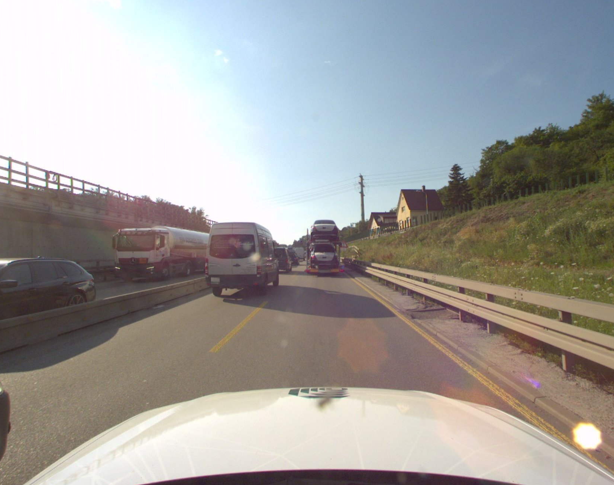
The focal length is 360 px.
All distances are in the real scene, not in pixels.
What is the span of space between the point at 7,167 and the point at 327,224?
17.1m

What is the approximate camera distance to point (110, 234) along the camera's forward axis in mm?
28917

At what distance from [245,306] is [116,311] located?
10.9 feet

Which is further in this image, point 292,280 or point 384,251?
point 384,251

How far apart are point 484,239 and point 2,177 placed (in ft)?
91.6

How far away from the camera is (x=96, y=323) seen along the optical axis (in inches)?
321

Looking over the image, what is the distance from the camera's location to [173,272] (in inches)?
876

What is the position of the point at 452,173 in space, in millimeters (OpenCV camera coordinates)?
(29735, -13935, 73612)

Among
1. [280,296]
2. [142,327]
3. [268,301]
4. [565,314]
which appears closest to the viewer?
[565,314]

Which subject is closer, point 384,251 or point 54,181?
point 54,181

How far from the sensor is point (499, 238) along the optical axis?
2266cm

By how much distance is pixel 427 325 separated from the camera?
7193mm

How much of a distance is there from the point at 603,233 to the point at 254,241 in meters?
15.8

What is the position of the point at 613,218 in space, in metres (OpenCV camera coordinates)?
(14.06, -1.07, 16.30)

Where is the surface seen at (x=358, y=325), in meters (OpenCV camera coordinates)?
(1.08, 1.71, 7.50)

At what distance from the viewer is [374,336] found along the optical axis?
6509 mm

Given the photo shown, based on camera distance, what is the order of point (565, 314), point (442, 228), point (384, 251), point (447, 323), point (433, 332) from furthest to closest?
1. point (442, 228)
2. point (384, 251)
3. point (447, 323)
4. point (433, 332)
5. point (565, 314)

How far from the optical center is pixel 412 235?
4052 centimetres

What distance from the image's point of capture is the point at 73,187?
2312cm

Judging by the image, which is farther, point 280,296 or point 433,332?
point 280,296

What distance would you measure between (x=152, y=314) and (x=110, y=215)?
2112 centimetres

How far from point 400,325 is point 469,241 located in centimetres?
2196

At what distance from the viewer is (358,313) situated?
8963mm
